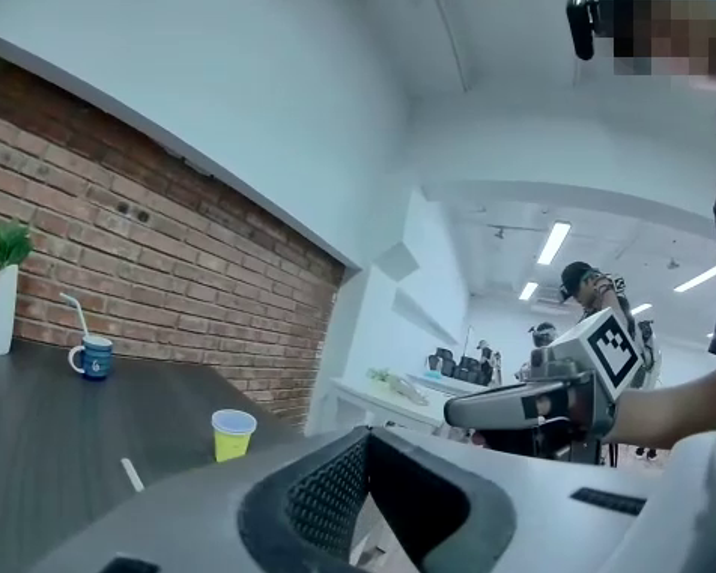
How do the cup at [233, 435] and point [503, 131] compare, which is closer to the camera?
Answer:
cup at [233, 435]
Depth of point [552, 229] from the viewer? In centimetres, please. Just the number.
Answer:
242
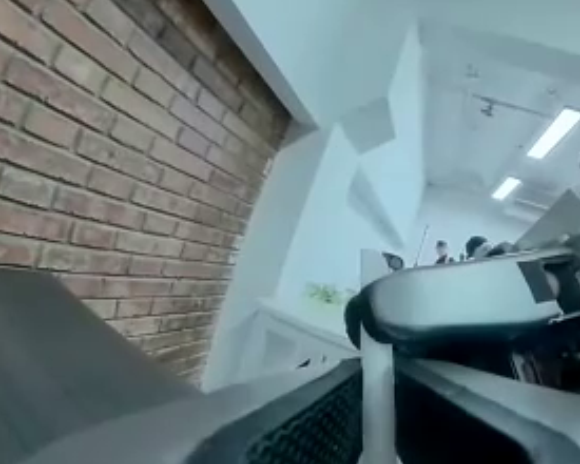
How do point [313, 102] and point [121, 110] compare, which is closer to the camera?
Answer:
point [121, 110]
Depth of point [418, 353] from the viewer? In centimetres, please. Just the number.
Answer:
11
